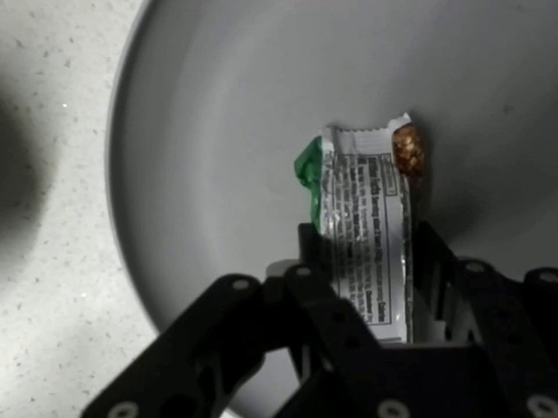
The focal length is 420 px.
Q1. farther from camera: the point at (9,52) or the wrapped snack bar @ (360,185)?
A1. the point at (9,52)

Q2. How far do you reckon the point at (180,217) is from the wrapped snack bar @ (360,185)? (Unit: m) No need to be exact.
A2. roughly 0.08 m

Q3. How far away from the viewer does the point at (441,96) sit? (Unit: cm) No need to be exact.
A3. roughly 17 cm

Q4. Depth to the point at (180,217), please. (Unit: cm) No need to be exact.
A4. roughly 19 cm

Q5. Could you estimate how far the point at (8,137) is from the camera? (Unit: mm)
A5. roughly 192 mm

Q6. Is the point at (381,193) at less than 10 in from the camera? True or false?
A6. true

